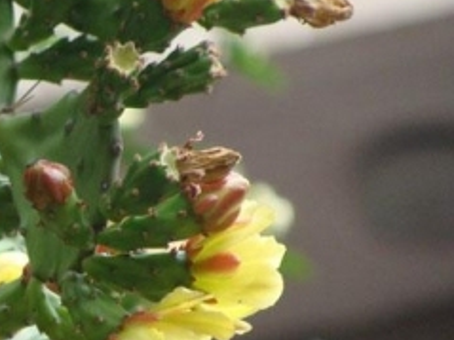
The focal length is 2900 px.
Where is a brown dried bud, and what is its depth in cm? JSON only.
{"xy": [206, 164], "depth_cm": 118.3}
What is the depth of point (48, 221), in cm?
119.9
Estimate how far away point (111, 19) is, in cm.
125.9
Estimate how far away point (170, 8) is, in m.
1.239
